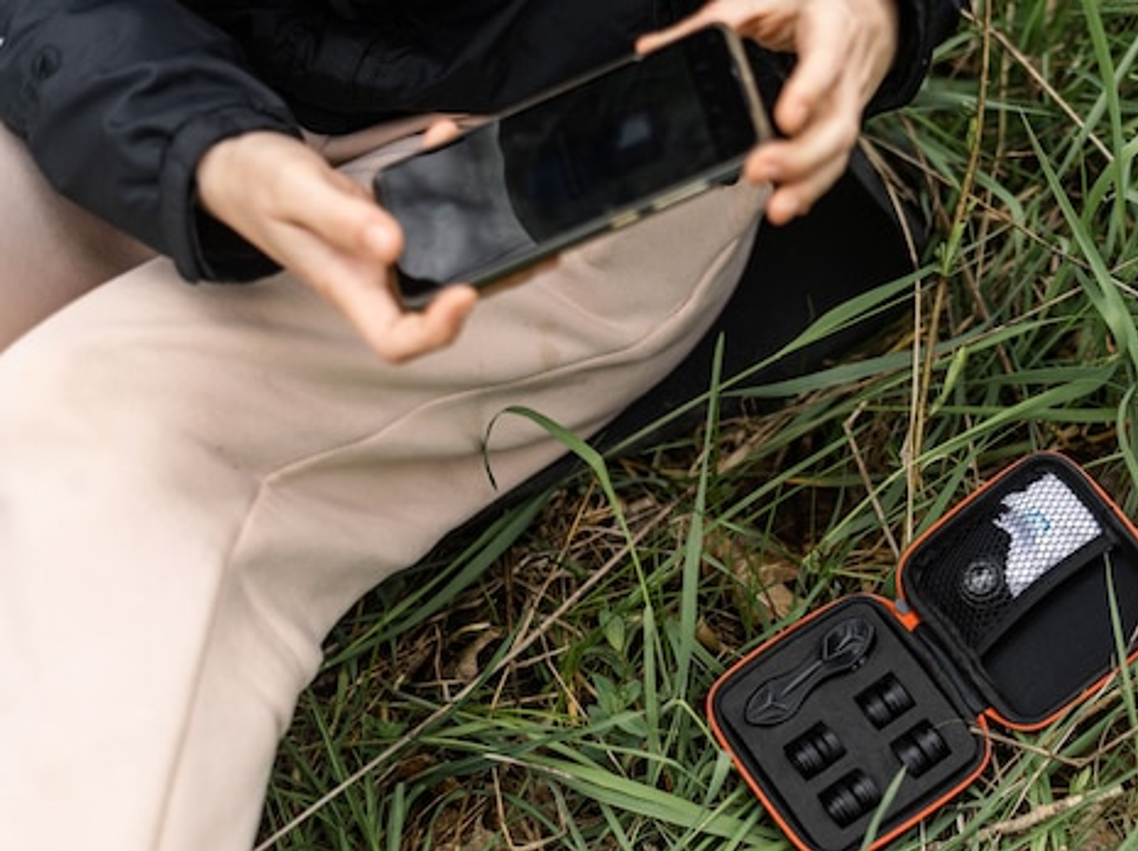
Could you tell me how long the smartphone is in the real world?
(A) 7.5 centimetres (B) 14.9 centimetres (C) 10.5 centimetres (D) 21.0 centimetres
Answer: (B) 14.9 centimetres
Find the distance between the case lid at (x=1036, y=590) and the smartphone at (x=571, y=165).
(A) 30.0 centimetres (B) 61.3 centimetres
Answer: (A) 30.0 centimetres
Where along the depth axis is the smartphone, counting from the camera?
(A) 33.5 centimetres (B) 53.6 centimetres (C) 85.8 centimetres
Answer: (C) 85.8 centimetres
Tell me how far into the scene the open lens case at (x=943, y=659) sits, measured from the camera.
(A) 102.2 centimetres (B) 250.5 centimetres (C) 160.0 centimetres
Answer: (A) 102.2 centimetres
